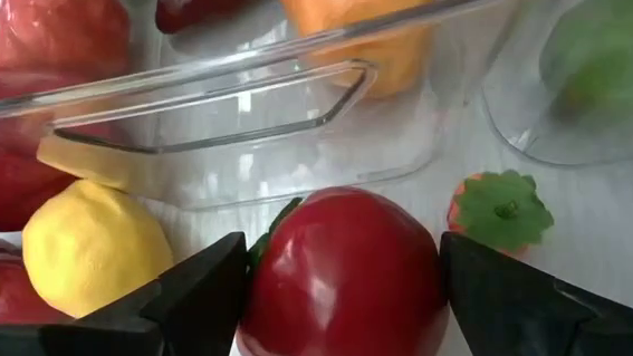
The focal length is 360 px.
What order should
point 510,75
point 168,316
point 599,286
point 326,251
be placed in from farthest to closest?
point 510,75 > point 599,286 > point 326,251 > point 168,316

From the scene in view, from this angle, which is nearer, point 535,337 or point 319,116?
point 535,337

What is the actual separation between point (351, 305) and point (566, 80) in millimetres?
141

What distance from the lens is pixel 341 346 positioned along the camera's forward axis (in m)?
0.075

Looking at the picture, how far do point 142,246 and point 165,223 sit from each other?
0.122ft

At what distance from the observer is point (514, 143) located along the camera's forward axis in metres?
0.153

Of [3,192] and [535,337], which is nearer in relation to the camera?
[535,337]

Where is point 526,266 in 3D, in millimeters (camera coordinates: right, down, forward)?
(47, 20, 80)

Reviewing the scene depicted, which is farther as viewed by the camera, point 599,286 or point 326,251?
point 599,286

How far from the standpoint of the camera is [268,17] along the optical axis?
0.657 feet

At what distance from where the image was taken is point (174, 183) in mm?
175

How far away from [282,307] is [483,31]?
160mm

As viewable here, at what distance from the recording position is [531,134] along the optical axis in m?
0.153

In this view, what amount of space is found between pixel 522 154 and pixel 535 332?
0.104 metres

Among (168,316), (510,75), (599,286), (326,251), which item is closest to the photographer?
(168,316)

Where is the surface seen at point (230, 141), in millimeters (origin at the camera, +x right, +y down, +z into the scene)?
(-43, -18, 179)

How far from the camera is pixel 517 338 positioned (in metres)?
0.071

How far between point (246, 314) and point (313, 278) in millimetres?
24

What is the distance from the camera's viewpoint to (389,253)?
0.081 meters

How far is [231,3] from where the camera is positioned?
20.4 centimetres

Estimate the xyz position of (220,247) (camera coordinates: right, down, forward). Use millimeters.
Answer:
(-25, 18, 93)

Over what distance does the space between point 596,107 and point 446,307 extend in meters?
0.116

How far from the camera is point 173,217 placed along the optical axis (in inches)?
6.69
